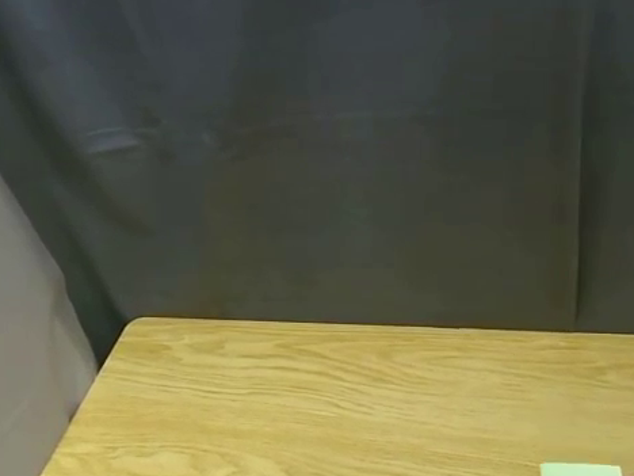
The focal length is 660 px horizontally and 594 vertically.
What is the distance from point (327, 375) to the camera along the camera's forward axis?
0.757 metres

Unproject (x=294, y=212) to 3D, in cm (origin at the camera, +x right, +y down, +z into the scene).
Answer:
(-2.7, -3.0, 72.7)

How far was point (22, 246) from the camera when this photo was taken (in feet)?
2.139

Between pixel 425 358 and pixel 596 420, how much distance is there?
169mm

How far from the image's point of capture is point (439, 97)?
61.1 centimetres

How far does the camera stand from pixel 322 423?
2.290 feet

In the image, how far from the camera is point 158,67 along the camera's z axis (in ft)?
2.118

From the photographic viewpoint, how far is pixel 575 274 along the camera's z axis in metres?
0.708

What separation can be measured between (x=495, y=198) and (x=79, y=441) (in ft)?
1.768

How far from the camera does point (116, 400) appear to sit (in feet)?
2.558

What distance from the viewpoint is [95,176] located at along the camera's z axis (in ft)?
2.447

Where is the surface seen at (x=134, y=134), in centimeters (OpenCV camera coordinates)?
(-19.9, -12.6, 70.0)

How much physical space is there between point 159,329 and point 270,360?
0.176 m

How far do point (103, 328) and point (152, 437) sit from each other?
0.235 meters

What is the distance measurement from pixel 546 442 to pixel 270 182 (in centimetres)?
36.8

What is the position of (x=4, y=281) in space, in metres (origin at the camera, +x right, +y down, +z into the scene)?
(-0.310, 0.049, 0.615)

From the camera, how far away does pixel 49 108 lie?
691mm
